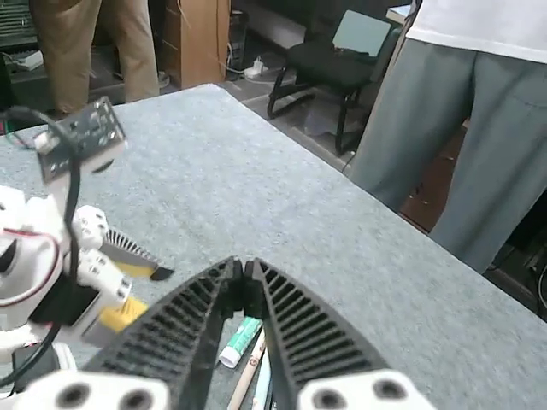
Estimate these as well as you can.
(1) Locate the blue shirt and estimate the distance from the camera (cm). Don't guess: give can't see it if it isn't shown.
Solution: can't see it
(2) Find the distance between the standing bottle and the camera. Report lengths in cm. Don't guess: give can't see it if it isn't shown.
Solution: can't see it
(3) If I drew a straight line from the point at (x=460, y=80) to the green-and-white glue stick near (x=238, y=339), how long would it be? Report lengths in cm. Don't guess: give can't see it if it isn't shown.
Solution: about 60.3 centimeters
